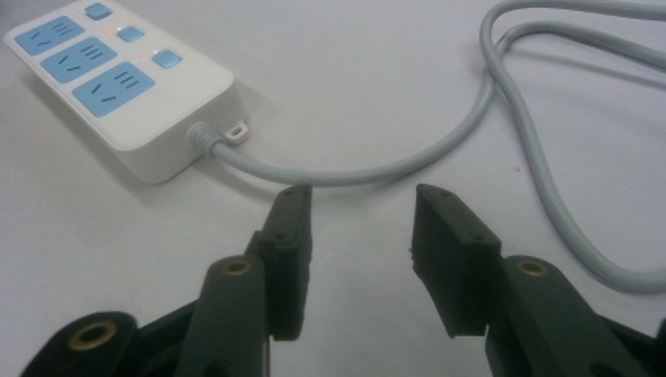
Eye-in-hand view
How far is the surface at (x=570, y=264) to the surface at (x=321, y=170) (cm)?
12.2 cm
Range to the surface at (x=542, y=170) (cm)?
16.7 cm
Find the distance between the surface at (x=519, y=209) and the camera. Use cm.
16.2 cm
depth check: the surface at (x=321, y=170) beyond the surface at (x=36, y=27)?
no
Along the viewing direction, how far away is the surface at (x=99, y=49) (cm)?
20.2 cm
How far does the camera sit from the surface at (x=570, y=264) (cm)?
14.6 cm
